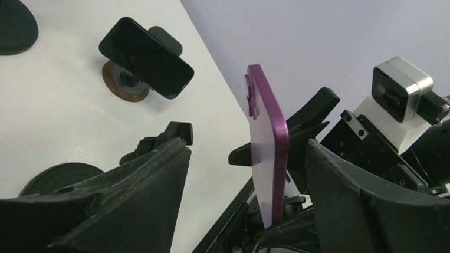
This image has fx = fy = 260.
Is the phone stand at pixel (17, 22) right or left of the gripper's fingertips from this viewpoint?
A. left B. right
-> A
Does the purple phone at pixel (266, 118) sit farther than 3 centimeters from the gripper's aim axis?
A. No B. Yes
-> A
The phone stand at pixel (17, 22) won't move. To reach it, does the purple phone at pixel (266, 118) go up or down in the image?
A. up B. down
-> A
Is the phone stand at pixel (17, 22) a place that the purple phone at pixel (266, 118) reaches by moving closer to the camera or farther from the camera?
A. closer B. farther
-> B
